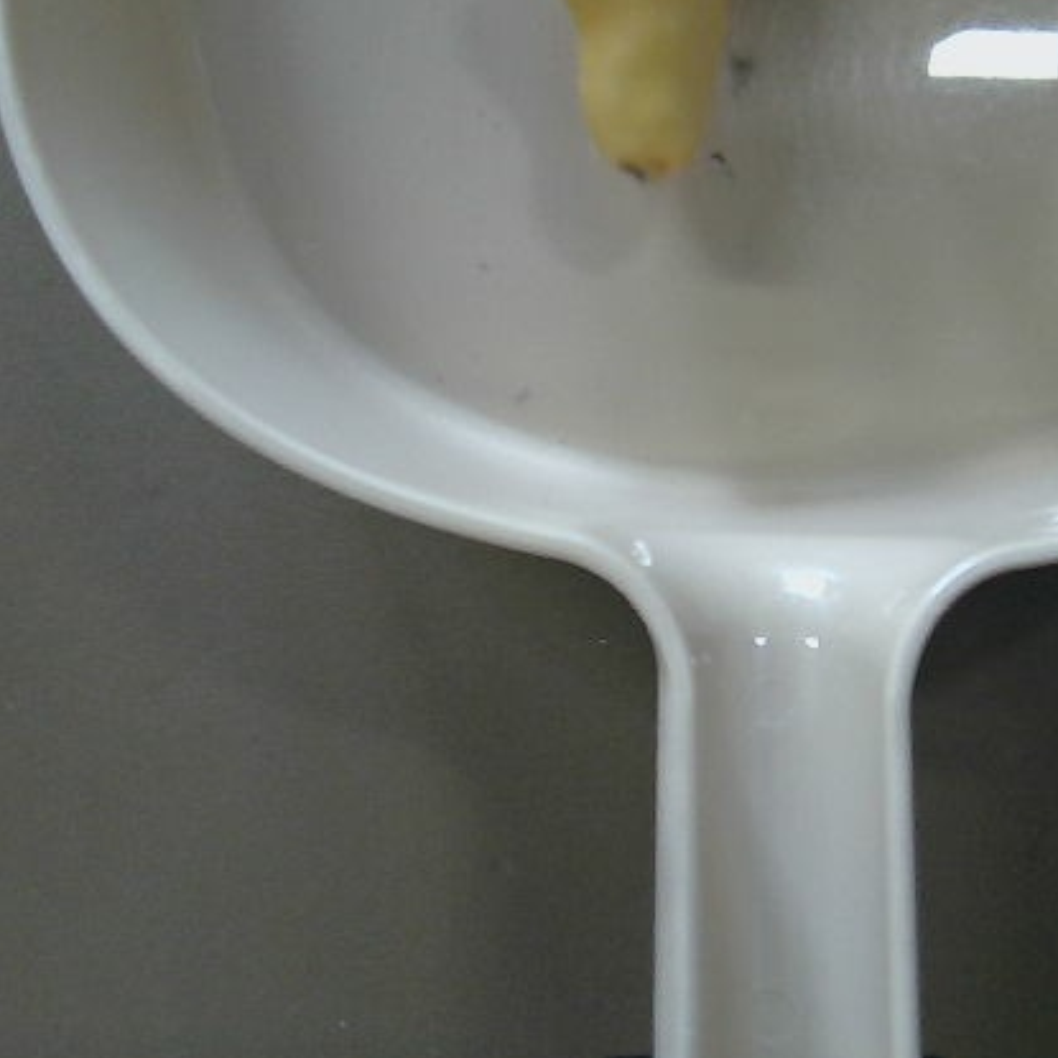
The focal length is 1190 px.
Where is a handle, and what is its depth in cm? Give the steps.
Position in the image: (789, 651)
Edge pixels: (659, 822), (911, 822)
Size in pixels = 911 - 659 = 252 px
Real size ≈ 3.0 cm
Distance = focal length * real size / size in pixels = 1190 * 3.0 / 252 = 14.2 cm
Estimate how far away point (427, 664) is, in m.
0.212
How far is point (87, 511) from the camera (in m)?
0.213
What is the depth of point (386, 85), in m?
0.203
